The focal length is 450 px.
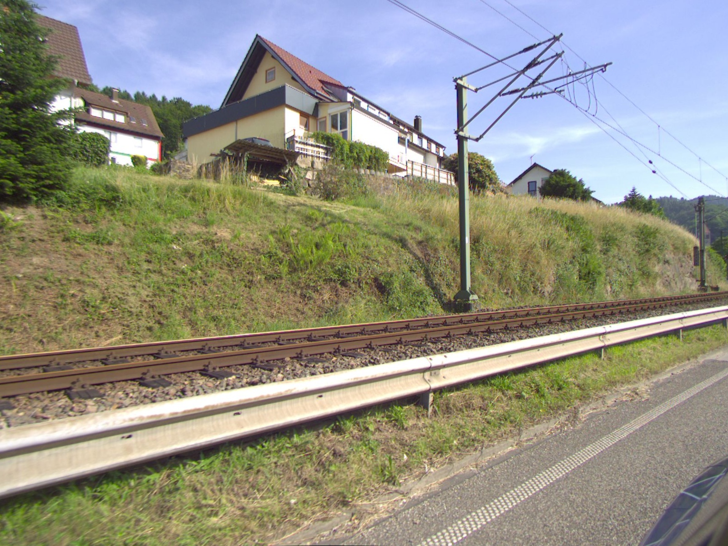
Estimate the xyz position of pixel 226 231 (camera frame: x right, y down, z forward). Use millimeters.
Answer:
(-4233, -1233, 13633)

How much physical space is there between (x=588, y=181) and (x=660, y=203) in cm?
3488

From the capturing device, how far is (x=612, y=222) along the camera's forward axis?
2838 centimetres

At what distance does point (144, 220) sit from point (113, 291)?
11.4 feet

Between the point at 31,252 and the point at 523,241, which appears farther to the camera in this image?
the point at 523,241

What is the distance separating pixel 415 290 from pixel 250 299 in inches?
214

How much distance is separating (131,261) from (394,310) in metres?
7.15

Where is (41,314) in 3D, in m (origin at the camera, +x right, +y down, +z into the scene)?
(-6.38, 0.79, 8.53)

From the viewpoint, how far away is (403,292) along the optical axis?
1383 centimetres

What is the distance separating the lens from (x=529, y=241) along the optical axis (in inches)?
779

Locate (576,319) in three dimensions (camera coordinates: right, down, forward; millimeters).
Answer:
(4906, 1039, 10873)

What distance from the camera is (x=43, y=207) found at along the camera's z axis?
446 inches

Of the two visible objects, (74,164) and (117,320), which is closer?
(117,320)

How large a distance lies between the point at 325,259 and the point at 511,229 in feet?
31.4

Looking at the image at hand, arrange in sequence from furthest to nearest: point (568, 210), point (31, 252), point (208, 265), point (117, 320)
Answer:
1. point (568, 210)
2. point (208, 265)
3. point (31, 252)
4. point (117, 320)

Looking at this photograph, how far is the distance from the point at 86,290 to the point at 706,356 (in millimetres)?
12191

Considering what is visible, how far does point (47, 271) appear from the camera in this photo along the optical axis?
9.41m

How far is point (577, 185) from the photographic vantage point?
4902 cm

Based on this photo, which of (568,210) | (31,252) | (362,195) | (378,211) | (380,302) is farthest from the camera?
(568,210)

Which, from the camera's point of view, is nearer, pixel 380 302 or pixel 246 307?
pixel 246 307

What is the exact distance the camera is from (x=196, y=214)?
14016mm

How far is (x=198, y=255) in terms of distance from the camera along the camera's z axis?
1229 centimetres

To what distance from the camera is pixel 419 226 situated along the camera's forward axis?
17183 mm
